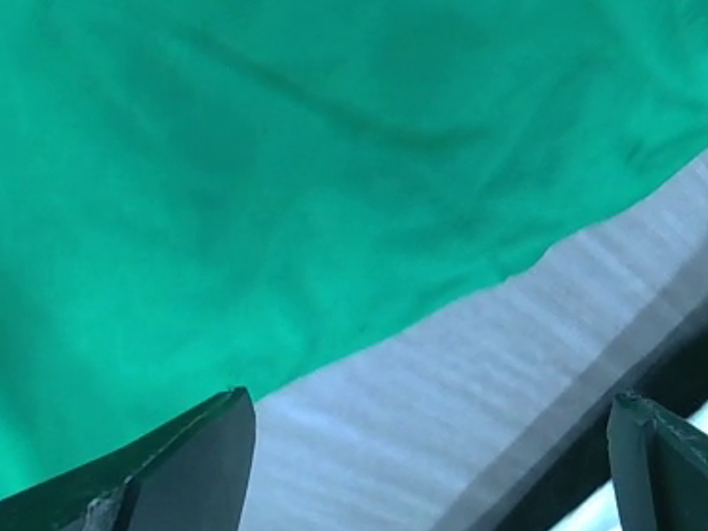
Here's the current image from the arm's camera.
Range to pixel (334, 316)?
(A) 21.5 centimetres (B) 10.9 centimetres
A
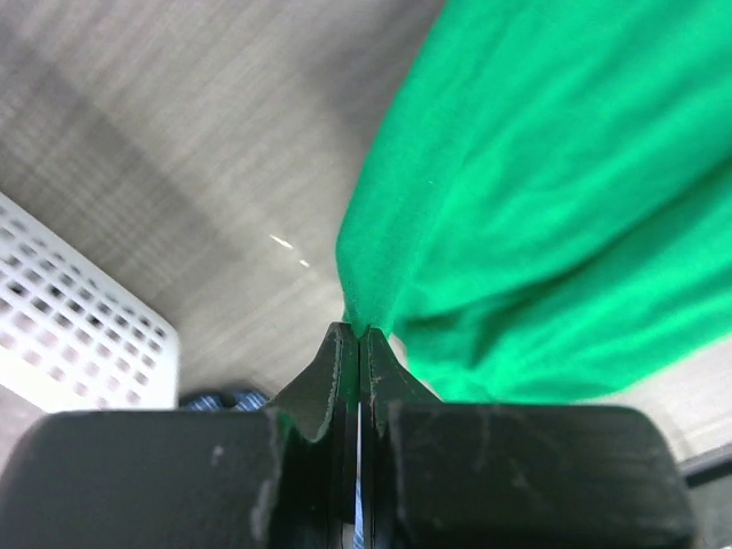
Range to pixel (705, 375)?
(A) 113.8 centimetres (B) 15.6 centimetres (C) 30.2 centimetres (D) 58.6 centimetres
C
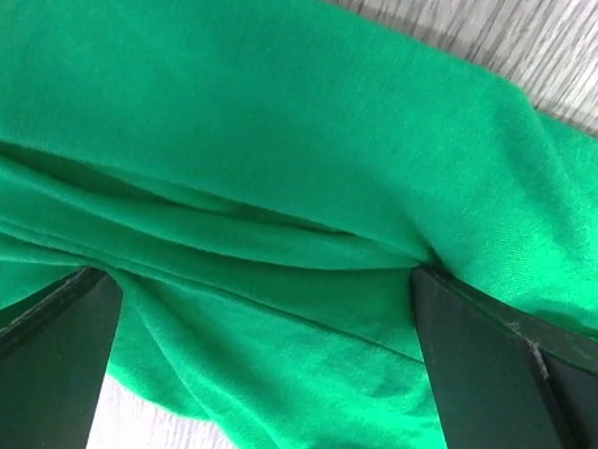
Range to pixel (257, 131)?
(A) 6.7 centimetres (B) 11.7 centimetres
B
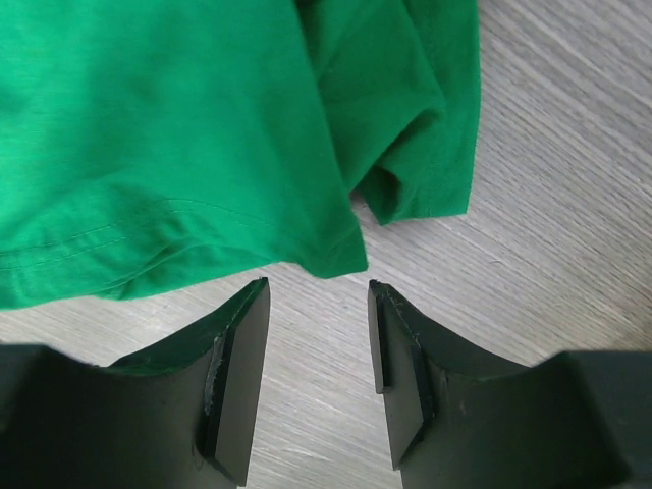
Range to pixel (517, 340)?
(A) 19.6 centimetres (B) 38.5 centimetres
A
